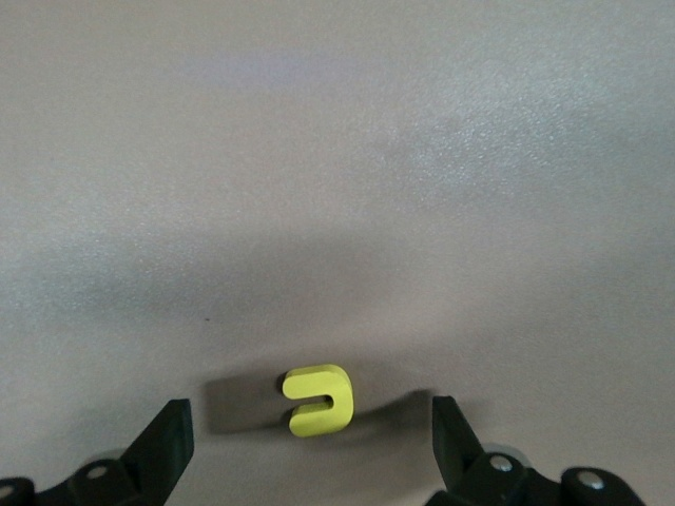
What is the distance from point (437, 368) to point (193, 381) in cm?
9.2

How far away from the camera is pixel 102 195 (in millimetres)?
147

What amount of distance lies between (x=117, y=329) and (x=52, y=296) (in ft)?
0.089

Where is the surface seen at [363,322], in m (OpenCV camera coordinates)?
(0.009, 0.025, 0.151)

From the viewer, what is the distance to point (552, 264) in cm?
14.9

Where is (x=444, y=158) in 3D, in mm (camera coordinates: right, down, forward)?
(37, -34, 145)

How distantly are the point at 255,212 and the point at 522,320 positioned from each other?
0.348 ft

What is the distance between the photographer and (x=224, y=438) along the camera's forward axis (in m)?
0.156

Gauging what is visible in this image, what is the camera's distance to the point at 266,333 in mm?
152

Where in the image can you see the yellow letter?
(340, 399)

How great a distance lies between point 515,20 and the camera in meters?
0.141

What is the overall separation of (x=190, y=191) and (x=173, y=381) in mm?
72

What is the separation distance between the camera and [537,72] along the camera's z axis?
142mm

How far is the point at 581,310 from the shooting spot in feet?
0.493

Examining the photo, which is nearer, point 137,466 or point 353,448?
point 137,466

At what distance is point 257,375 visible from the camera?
154 millimetres
